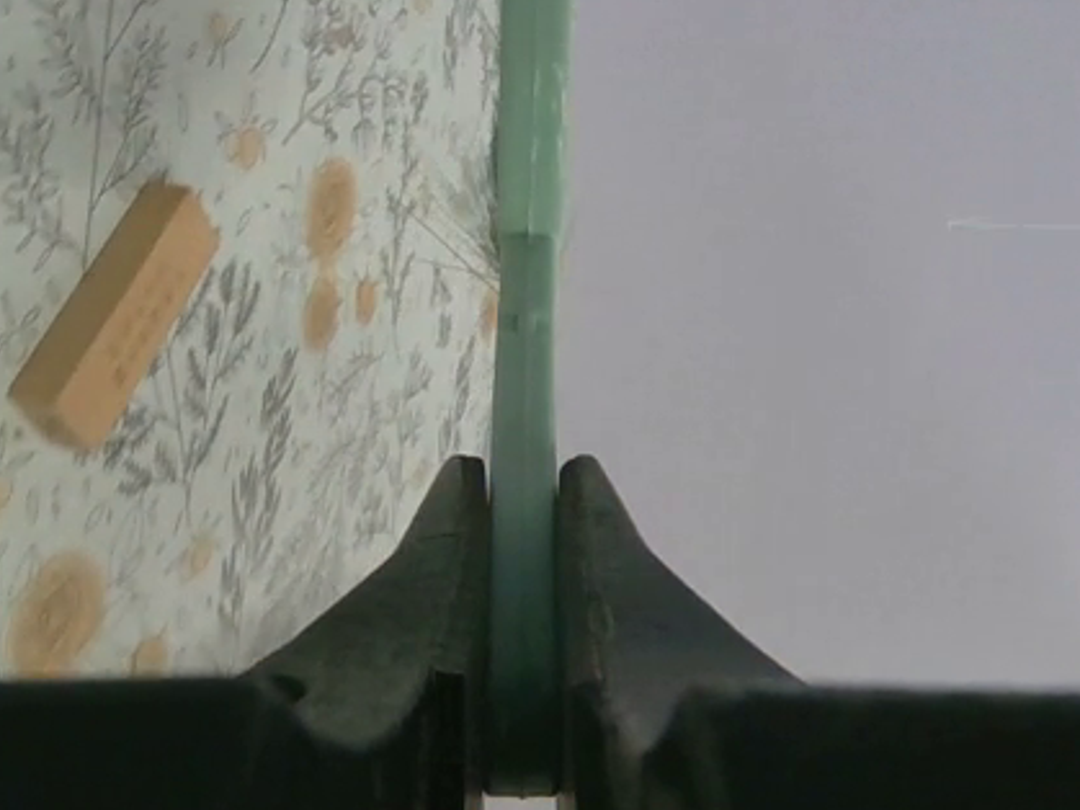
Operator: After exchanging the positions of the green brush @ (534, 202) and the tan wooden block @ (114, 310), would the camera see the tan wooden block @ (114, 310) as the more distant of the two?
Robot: no
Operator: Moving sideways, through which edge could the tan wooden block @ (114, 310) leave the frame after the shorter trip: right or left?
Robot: left
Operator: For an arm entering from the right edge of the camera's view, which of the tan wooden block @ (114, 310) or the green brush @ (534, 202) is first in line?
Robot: the green brush
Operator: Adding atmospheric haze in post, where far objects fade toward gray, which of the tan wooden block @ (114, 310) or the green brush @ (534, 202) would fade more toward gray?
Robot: the tan wooden block
